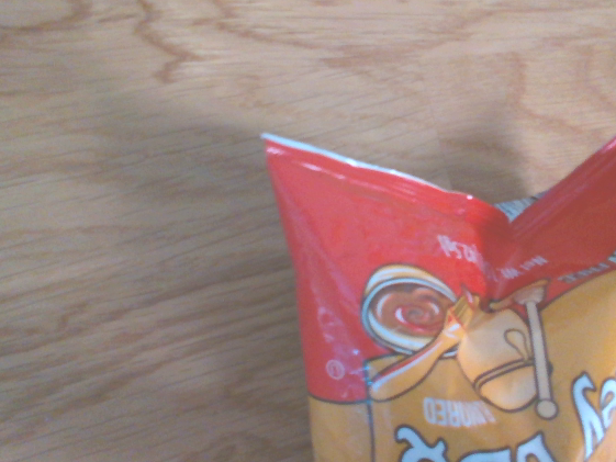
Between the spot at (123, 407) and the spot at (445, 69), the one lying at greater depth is the spot at (445, 69).
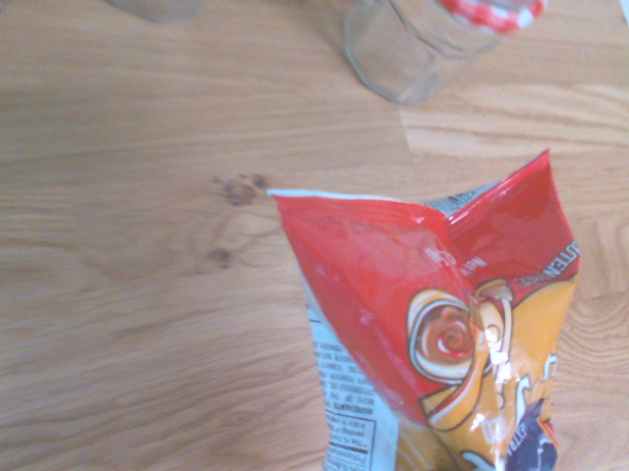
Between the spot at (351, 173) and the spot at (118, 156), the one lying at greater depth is the spot at (351, 173).
